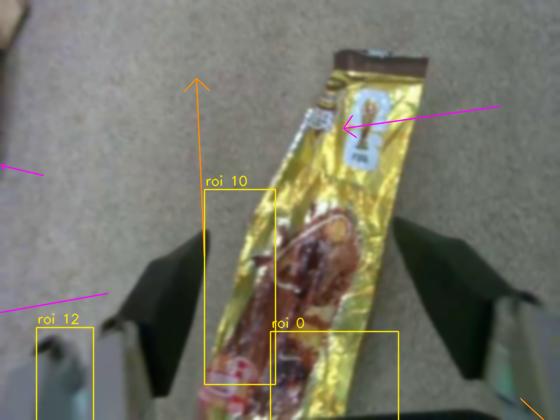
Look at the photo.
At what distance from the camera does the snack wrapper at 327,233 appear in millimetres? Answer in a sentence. In this image, the depth of the snack wrapper at 327,233 is roughly 144 millimetres.
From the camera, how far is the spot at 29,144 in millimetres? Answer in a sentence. The distance from the camera to the spot at 29,144 is 203 millimetres.
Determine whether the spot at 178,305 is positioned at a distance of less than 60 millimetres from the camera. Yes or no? no
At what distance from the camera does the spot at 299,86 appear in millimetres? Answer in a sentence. The photo places the spot at 299,86 at a depth of 174 millimetres.
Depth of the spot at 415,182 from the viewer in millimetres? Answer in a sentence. Measured from the camera, the spot at 415,182 is 156 millimetres away.
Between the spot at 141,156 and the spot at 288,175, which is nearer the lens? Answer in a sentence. Depth-wise, of the spot at 288,175 and the spot at 141,156, the nearer is the spot at 288,175.
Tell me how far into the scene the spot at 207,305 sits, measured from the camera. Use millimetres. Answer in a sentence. As far as I can tell, the spot at 207,305 is 166 millimetres from the camera.
